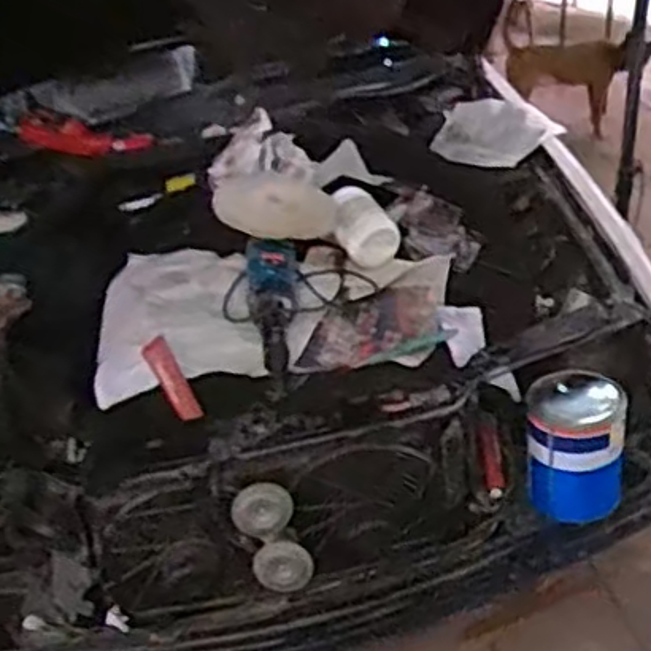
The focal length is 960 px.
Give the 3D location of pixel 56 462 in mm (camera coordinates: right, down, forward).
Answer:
(-432, 221, 1564)

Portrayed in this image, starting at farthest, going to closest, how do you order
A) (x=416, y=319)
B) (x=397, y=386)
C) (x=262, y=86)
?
(x=262, y=86) → (x=416, y=319) → (x=397, y=386)

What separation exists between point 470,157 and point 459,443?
0.844 meters

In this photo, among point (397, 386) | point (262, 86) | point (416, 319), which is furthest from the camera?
point (262, 86)

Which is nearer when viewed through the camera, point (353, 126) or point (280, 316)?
point (280, 316)

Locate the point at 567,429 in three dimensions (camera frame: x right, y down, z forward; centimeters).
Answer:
(41.6, 17.8, 162.9)

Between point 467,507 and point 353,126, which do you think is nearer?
point 467,507

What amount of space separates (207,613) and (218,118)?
152.0 cm

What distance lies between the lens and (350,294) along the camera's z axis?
6.136 feet

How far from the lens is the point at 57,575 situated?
64.69 inches

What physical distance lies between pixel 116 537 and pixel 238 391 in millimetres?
311

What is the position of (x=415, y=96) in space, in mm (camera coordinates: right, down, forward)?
(233, -594, 2521)

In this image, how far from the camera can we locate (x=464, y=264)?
1904 mm

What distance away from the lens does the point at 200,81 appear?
2636mm

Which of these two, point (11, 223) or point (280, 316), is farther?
point (11, 223)

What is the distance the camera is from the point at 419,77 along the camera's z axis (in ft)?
8.241

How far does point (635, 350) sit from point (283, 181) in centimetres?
77.8

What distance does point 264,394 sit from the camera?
1592mm

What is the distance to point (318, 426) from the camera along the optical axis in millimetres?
1543

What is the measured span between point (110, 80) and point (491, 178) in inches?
37.20

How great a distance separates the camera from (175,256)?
2.010 metres

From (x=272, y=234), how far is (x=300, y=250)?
0.217 ft

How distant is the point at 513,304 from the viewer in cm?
187.5
